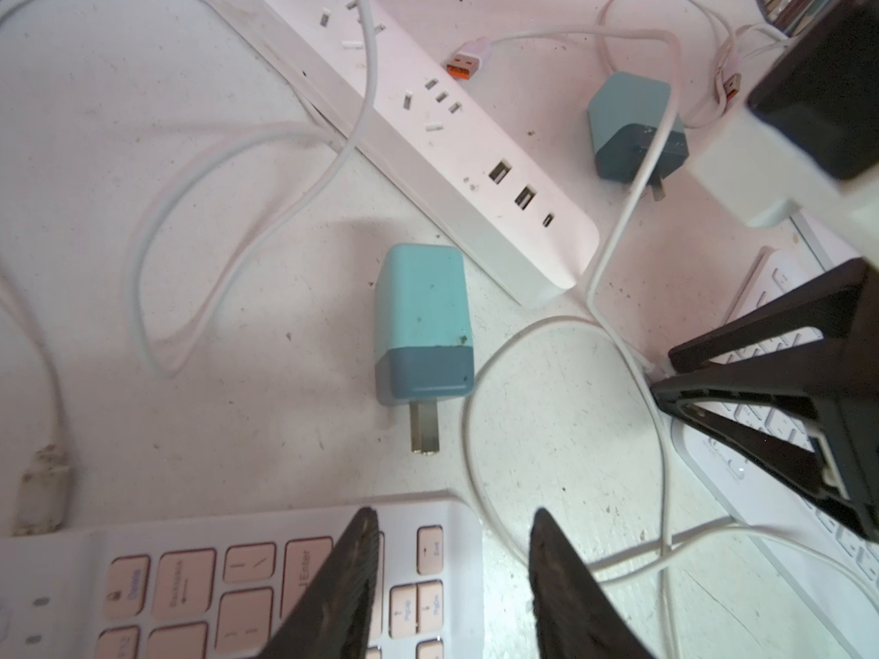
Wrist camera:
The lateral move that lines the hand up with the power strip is 0.6 centimeters to the left.
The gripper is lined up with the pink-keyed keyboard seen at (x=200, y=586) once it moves 7.5 centimeters to the left and 3.0 centimeters down.
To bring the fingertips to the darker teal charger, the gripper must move 9.1 centimeters to the right, 8.2 centimeters up and 14.3 centimeters forward.
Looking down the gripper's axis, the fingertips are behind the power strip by 9.8 centimeters.
